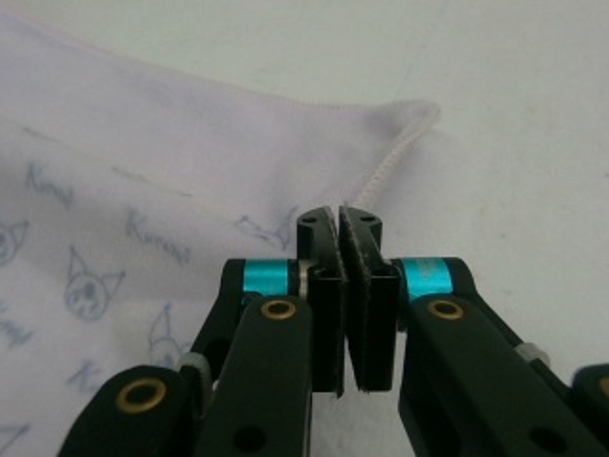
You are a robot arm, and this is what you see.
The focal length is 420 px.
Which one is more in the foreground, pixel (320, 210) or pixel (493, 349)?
pixel (493, 349)

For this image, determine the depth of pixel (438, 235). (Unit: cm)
16

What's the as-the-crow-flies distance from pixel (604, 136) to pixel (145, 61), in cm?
24

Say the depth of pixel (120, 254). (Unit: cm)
16

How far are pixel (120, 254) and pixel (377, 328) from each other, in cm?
12

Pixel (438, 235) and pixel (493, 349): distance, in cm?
10

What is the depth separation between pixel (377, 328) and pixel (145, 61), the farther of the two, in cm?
17

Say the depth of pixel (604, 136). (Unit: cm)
18

